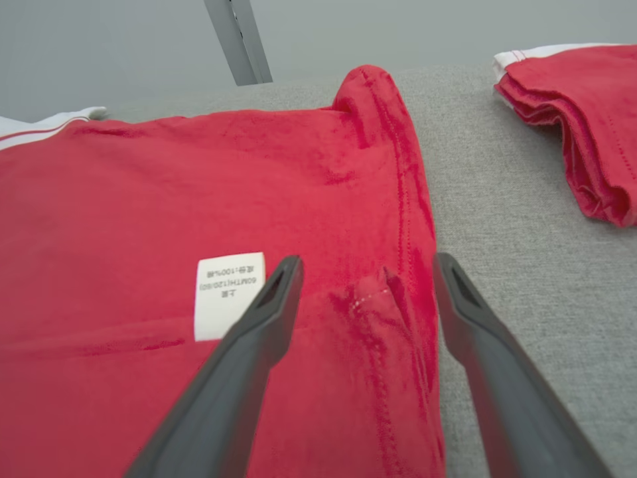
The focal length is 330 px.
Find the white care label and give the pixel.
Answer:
[228,295]

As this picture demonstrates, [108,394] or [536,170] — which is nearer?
[108,394]

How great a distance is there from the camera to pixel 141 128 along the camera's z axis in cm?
25.9

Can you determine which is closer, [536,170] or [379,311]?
[379,311]

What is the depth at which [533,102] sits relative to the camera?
0.561 feet

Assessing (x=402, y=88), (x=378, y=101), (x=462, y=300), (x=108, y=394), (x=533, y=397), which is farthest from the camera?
(x=402, y=88)

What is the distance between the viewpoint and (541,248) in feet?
0.453

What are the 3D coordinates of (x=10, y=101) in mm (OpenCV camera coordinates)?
(-672, -301, 753)

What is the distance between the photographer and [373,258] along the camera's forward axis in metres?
0.146

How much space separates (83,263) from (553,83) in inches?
10.70

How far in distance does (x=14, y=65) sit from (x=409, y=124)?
2.879 feet

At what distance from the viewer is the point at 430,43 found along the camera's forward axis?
1.783 ft

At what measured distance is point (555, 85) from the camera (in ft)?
0.535

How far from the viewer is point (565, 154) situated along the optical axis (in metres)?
0.160

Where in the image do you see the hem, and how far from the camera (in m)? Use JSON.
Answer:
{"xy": [375, 299], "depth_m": 0.126}

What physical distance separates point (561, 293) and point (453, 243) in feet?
0.157

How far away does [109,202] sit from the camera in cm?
20.6

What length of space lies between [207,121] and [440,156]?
0.167m

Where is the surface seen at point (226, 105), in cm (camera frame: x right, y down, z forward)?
(-8.1, -11.9, 30.1)
